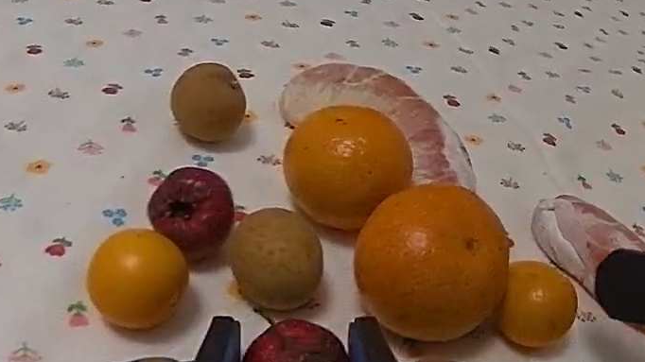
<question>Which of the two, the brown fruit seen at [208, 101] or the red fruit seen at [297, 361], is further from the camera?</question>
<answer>brown fruit</answer>
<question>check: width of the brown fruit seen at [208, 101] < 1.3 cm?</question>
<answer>No</answer>
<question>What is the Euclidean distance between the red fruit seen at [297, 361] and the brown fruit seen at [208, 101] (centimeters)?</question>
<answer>11.3</answer>
